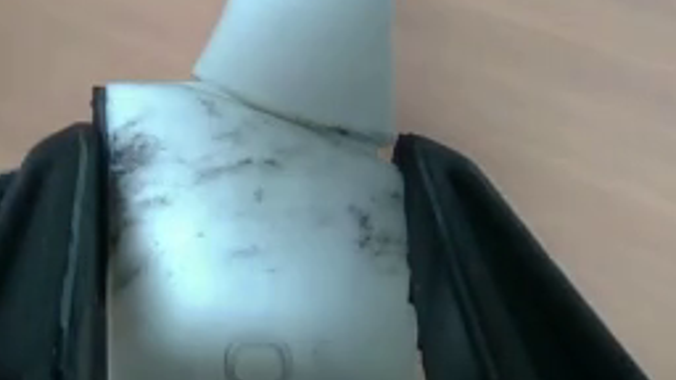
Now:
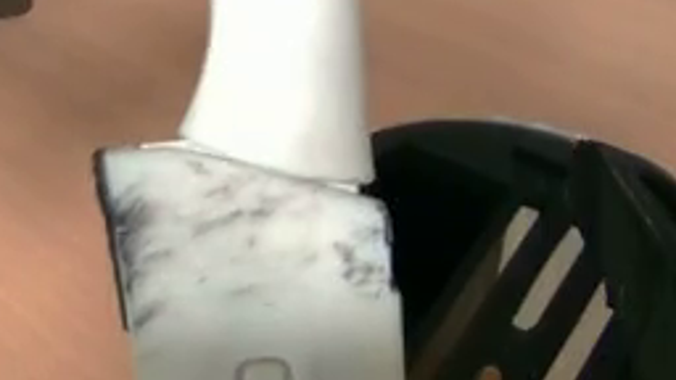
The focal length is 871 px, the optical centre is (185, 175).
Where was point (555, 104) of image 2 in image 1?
hidden
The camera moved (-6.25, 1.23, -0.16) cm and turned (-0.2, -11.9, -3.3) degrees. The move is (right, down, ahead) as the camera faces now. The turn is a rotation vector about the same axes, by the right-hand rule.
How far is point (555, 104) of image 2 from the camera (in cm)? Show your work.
Same point in image 1: hidden, so can't triangulate
Depth by eye ≈ 52.7 cm
